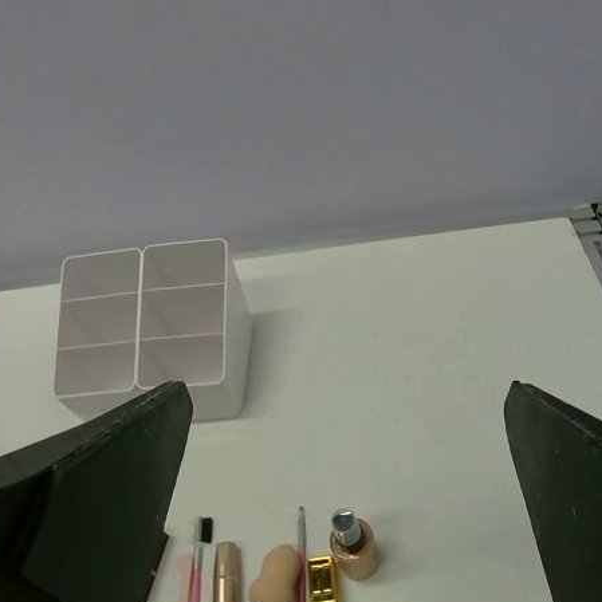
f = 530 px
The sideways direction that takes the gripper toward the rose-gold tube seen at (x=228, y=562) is left.
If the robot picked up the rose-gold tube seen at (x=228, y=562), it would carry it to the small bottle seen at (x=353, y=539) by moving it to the right in the frame.
